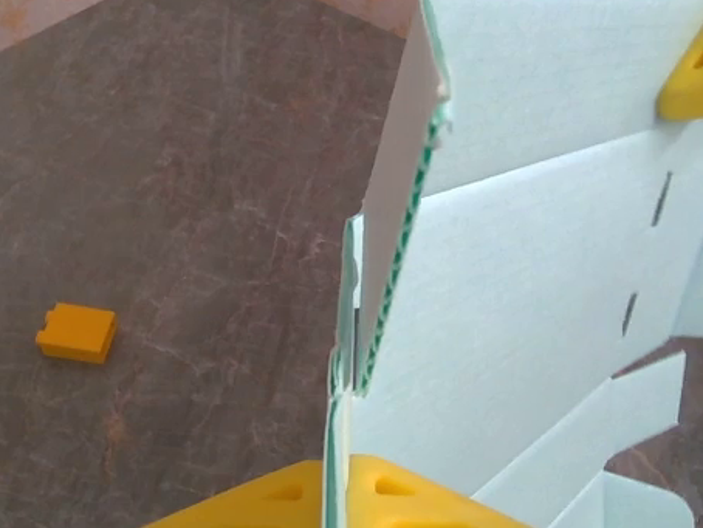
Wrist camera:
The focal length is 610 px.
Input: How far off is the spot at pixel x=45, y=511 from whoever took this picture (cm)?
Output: 32.5
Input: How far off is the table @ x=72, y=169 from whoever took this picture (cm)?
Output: 48.8
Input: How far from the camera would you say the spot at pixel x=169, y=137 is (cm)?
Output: 53.7
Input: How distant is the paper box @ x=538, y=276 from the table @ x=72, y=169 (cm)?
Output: 43.9
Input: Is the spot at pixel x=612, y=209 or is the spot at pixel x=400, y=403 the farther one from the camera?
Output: spot at pixel x=612, y=209
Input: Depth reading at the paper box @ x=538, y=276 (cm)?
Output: 15.7
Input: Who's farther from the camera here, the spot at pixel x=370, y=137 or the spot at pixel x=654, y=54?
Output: spot at pixel x=370, y=137
